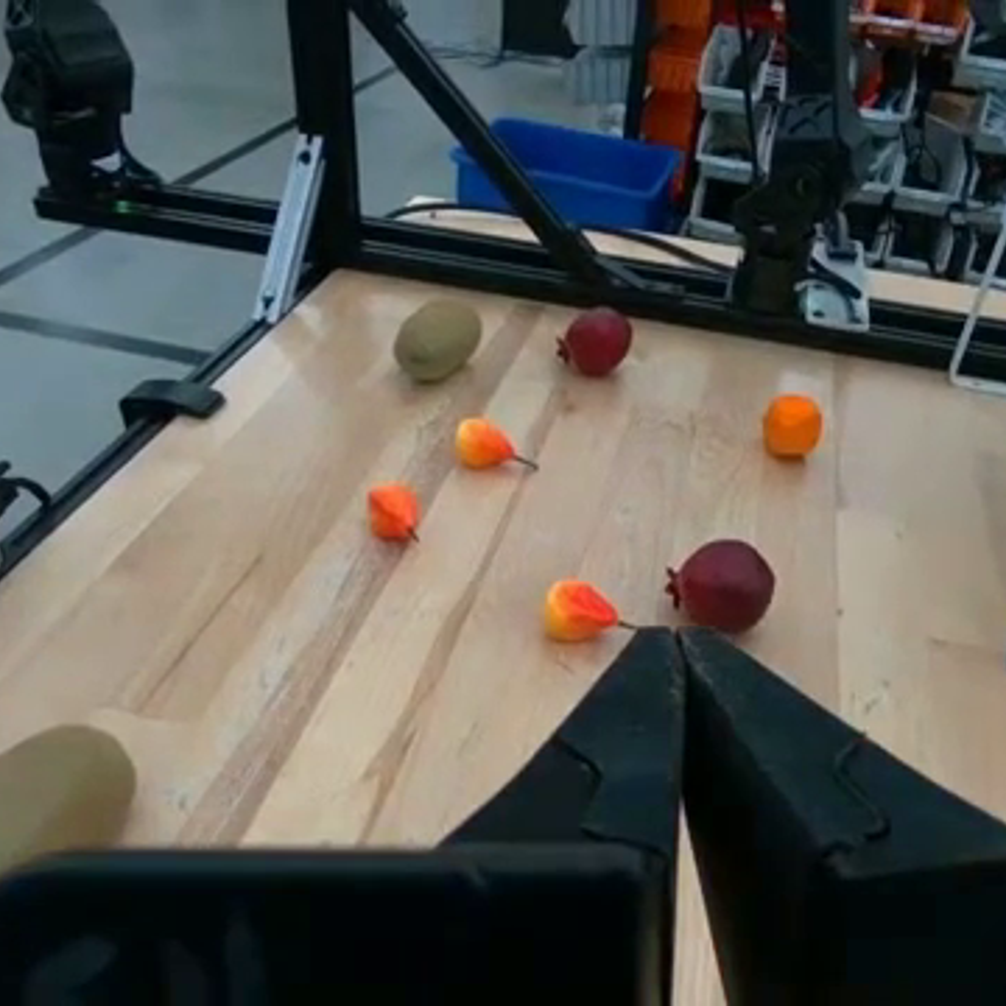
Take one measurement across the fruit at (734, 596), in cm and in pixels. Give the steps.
Actual size ≈ 4.5 cm
Endpoints: (693, 555), (758, 620)
Apparent size = √((758 - 693)² + (620 - 555)²) = 92 px
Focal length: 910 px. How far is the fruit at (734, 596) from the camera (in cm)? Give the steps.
Distance from the camera = focal length · actual size / apparent size = 910 · 4.5 / 92 = 44.5 cm
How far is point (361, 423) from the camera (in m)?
0.581
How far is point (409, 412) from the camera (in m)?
0.598
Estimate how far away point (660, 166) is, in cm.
233.6
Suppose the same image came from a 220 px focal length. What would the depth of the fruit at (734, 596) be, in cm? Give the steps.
Distance from the camera = focal length · actual size / apparent size = 220 · 4.5 / 92 = 10.8 cm
